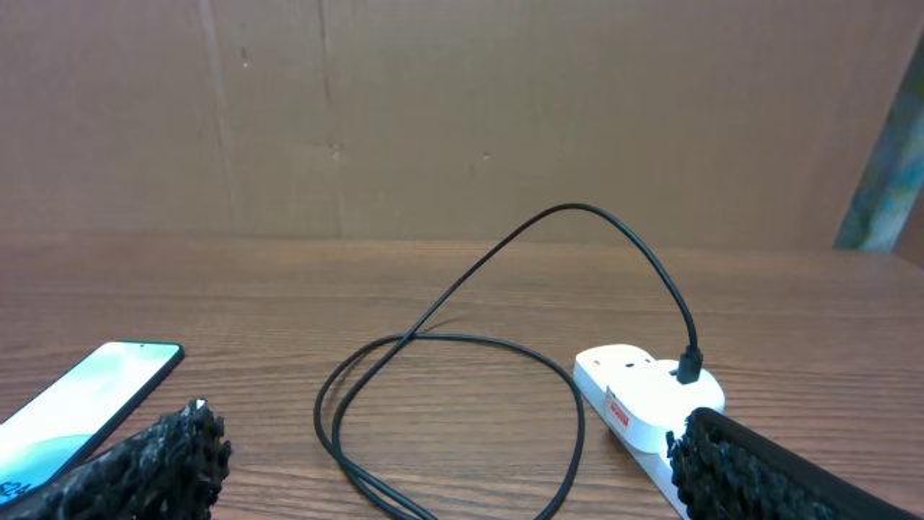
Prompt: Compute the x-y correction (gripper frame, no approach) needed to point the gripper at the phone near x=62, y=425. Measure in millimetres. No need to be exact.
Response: left 278; down 170

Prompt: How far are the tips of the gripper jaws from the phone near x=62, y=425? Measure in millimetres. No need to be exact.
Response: 369

